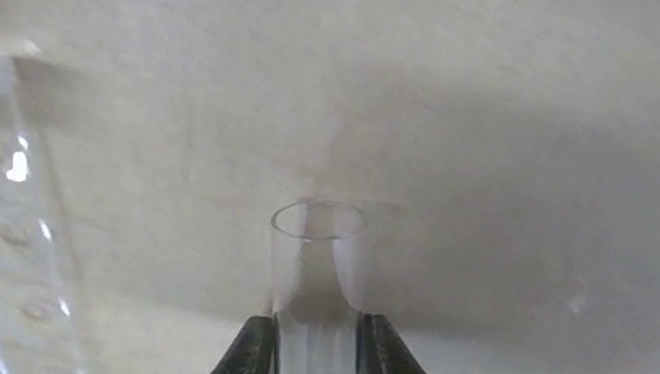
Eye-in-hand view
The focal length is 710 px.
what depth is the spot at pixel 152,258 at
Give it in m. About 0.151 meters
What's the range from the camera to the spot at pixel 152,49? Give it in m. About 0.136 meters
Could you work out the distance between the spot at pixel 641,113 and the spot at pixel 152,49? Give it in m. About 0.092 meters
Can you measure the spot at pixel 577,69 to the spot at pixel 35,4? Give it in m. About 0.101 meters
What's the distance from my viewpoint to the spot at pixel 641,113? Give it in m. About 0.133 meters
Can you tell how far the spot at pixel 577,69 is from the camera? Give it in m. About 0.132 meters
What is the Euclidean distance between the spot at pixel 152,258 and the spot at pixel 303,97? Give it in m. About 0.048 meters
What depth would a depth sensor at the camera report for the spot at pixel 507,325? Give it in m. About 0.151 meters
